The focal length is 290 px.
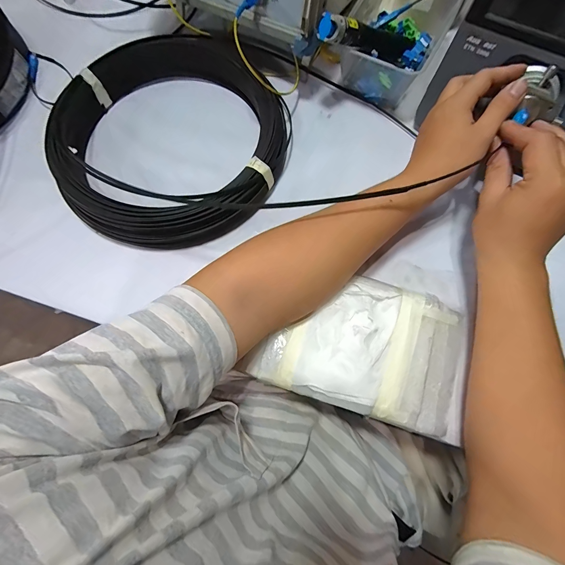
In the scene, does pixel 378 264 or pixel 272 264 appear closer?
pixel 272 264

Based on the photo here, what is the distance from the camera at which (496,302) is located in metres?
0.282

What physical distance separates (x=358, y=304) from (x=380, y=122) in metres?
0.287

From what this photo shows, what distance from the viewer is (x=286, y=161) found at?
40.7cm

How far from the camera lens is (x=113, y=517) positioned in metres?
0.163

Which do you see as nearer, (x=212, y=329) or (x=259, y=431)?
(x=212, y=329)

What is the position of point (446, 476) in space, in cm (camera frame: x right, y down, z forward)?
(22.0, 25.9, 39.5)

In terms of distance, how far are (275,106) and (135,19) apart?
13.78 inches

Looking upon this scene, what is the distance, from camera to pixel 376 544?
0.875 feet

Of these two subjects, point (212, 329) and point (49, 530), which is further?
point (212, 329)

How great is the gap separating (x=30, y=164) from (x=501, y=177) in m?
0.575

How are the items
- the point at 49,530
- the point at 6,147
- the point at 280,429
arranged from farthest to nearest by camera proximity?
1. the point at 6,147
2. the point at 280,429
3. the point at 49,530

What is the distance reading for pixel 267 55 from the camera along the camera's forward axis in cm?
44.6

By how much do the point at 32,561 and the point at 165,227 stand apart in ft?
0.940

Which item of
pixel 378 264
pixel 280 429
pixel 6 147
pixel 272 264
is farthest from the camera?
pixel 6 147

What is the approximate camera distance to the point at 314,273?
0.945 feet

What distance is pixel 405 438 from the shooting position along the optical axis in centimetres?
40.2

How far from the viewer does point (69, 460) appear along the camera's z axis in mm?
168

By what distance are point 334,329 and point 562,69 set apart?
0.361 m

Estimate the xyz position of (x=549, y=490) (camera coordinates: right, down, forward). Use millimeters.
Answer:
(202, 158, 223)

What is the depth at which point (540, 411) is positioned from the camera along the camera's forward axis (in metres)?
0.246

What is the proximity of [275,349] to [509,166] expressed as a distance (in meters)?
0.294

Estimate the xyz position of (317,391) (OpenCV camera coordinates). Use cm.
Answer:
(3.5, 10.9, 29.6)
